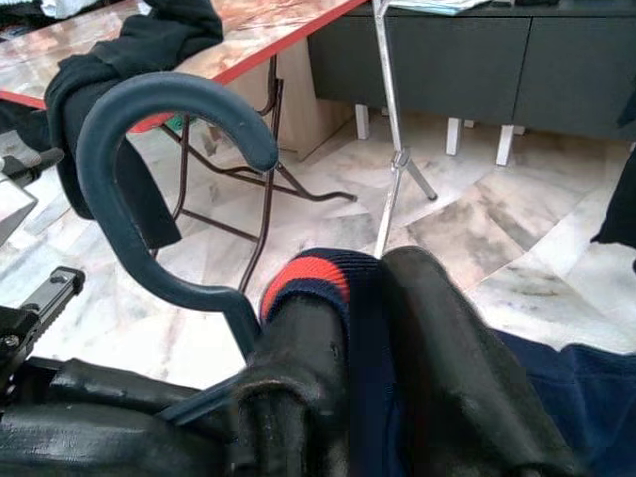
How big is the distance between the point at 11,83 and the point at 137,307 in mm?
689

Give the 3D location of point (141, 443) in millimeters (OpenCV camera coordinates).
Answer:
(-61, 70, 138)

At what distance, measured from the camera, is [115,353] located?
1.14 metres

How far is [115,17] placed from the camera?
3.691 feet

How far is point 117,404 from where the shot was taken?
0.15 meters

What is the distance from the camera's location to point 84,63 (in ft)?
2.18

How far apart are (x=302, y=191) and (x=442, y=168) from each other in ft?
1.99

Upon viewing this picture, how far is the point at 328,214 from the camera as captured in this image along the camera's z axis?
139.2 centimetres

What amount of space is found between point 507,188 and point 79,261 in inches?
60.87

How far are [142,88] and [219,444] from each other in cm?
13.0

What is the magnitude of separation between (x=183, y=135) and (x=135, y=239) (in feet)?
4.12

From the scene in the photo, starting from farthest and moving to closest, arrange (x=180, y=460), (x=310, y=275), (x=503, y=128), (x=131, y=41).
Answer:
(x=503, y=128)
(x=131, y=41)
(x=180, y=460)
(x=310, y=275)

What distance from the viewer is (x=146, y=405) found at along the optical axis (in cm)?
15.6

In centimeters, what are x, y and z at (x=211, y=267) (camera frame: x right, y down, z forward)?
(-34.9, 9.6, 131.8)

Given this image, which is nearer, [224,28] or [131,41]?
[131,41]

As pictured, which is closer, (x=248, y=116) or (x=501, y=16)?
(x=248, y=116)

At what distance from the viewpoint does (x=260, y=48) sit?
699mm

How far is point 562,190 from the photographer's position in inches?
51.33

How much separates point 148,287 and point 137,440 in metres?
0.06

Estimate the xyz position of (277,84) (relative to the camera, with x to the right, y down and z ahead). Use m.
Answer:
(-0.105, -0.400, 1.037)

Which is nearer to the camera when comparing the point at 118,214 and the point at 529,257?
the point at 118,214

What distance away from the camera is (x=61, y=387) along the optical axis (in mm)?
156

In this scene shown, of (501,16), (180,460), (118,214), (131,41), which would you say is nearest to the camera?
(118,214)
